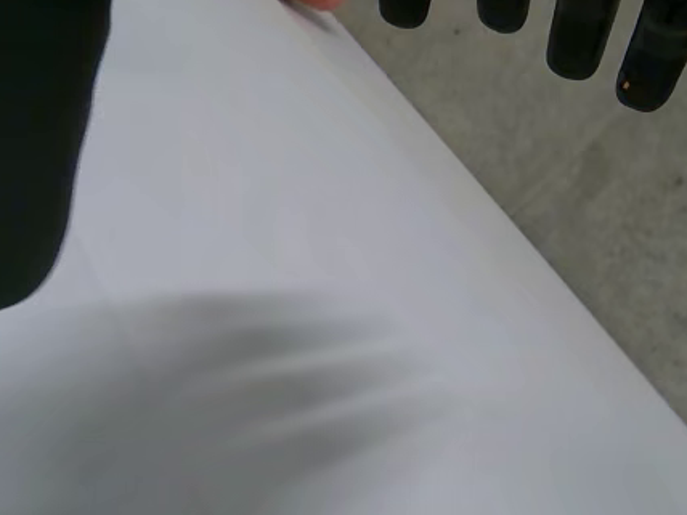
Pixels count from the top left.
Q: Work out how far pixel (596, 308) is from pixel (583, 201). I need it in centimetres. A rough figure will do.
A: Approximately 11 centimetres.
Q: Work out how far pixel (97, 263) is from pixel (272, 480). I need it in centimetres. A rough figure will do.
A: Approximately 10 centimetres.
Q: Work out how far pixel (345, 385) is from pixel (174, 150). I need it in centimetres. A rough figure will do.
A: Approximately 14 centimetres.
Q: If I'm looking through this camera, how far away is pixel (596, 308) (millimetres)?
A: Approximately 645 millimetres.
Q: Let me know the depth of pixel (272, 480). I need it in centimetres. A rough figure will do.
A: I'd say 21 centimetres.
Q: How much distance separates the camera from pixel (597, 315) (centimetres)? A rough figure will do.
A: I'd estimate 65 centimetres.
